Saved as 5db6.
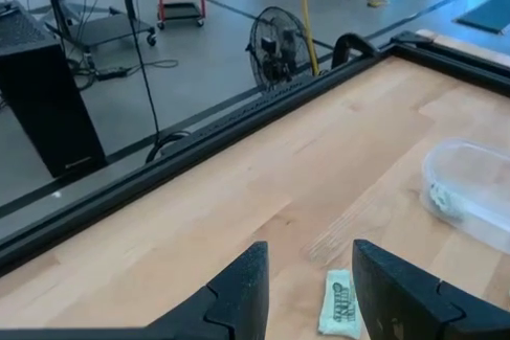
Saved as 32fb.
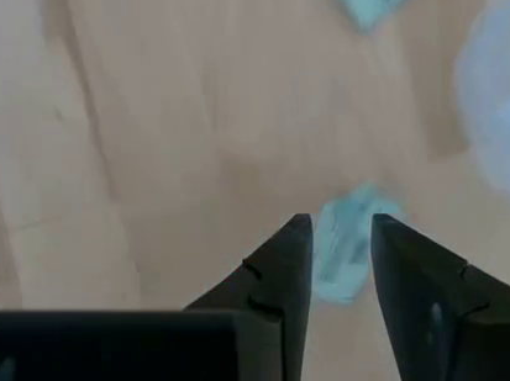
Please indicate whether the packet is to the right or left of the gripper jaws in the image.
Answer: Right
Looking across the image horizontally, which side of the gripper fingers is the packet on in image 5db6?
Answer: Right
